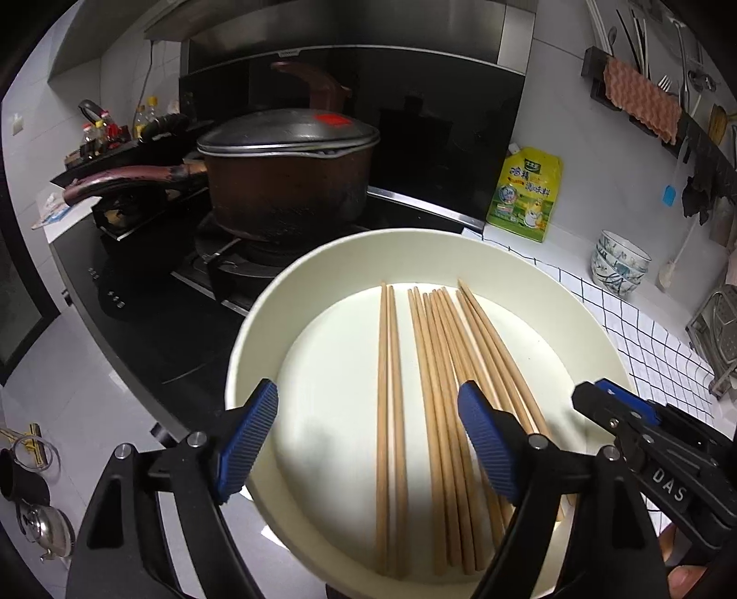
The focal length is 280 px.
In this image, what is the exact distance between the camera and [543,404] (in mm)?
195

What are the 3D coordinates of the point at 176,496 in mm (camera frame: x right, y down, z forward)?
(-48, 47, 46)

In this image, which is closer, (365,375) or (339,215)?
(365,375)

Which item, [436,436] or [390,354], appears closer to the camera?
[436,436]

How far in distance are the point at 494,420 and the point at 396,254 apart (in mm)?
195

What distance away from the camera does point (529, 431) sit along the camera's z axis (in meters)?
0.171

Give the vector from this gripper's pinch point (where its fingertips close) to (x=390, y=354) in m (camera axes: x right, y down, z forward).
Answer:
(0.017, 0.000, 0.088)

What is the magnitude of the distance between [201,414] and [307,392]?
0.093 metres

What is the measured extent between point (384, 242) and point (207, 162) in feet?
0.606

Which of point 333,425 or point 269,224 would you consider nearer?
point 333,425

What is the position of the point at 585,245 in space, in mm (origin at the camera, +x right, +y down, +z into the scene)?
(448, -131, 447)

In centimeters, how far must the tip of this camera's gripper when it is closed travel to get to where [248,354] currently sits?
6.9

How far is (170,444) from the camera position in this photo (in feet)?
0.701

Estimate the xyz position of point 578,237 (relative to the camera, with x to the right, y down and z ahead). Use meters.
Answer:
(0.435, -0.147, 0.451)

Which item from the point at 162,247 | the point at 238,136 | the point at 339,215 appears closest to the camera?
the point at 238,136

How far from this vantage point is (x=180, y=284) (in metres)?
0.282

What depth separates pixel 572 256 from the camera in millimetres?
463

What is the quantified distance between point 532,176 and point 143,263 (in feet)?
2.206

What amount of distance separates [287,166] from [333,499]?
0.774ft

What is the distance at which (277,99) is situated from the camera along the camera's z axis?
45.4 cm

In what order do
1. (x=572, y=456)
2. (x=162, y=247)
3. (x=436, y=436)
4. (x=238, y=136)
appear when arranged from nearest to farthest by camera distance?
(x=572, y=456) < (x=436, y=436) < (x=238, y=136) < (x=162, y=247)

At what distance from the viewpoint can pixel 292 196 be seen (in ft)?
0.722

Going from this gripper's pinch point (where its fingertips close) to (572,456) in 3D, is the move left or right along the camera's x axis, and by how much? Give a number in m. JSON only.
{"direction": "right", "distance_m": 0.062}

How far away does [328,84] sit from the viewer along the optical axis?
23.8 cm

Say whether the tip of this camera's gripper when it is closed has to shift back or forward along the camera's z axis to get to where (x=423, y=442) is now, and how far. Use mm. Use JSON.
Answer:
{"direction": "forward", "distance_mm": 38}

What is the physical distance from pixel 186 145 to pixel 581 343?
22.96 inches

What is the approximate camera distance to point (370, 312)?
0.247 metres
